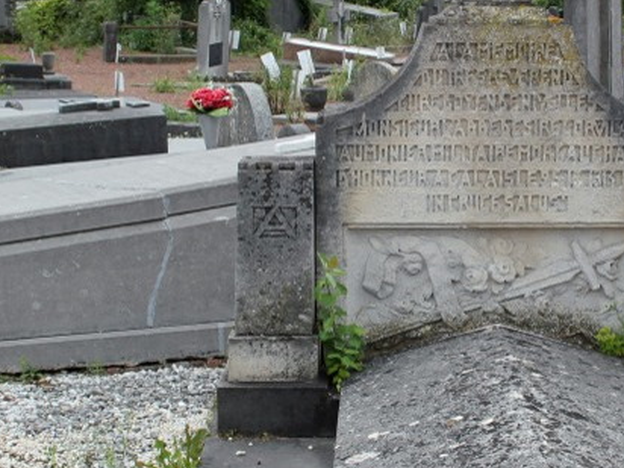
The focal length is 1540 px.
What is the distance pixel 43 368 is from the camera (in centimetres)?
715

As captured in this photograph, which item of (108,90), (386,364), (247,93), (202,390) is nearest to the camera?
(386,364)

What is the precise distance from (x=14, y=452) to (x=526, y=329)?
2008 mm

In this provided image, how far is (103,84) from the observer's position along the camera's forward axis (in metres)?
21.2

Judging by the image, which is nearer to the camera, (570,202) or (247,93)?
(570,202)

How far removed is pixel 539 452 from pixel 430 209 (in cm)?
163

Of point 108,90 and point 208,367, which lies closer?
point 208,367

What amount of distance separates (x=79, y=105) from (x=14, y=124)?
2.14m

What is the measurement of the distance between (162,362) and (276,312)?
174 centimetres

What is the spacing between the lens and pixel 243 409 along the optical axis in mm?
5683

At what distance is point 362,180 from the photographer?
5765mm

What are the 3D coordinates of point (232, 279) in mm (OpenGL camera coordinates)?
(-381, -219, -7502)

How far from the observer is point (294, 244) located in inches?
225

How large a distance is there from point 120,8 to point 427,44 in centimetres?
2285

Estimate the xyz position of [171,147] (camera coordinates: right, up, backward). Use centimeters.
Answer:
(-114, 71, -1268)

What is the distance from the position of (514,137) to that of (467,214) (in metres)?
0.34

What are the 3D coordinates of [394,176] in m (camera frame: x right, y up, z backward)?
(0.31, 0.22, -5.77)

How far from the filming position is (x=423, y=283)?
5.82 meters

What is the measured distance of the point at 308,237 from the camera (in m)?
5.70

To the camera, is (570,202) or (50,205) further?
(50,205)

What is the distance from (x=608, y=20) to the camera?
1012cm

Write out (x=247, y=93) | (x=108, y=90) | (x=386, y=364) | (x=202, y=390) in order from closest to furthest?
(x=386, y=364), (x=202, y=390), (x=247, y=93), (x=108, y=90)

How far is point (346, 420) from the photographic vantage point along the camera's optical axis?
519cm
